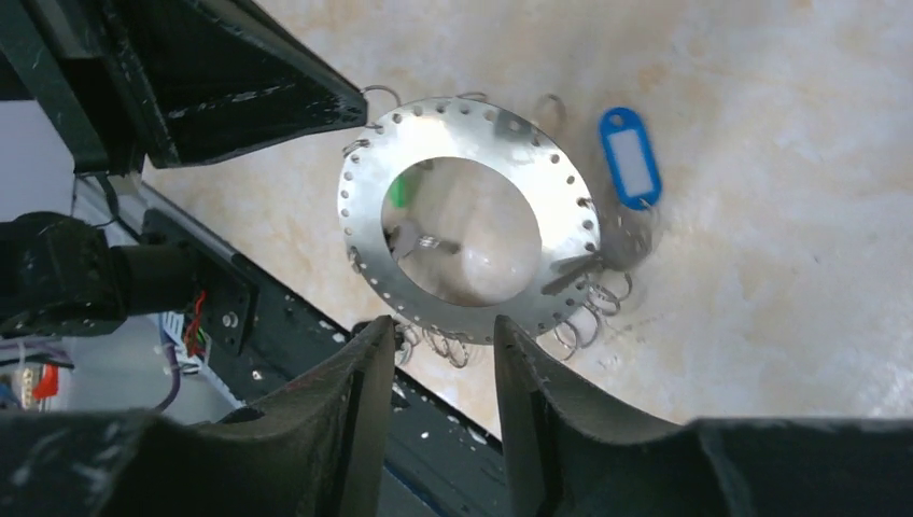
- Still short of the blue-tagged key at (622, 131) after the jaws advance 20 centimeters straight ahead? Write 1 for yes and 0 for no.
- 0
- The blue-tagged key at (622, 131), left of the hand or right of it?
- Right.
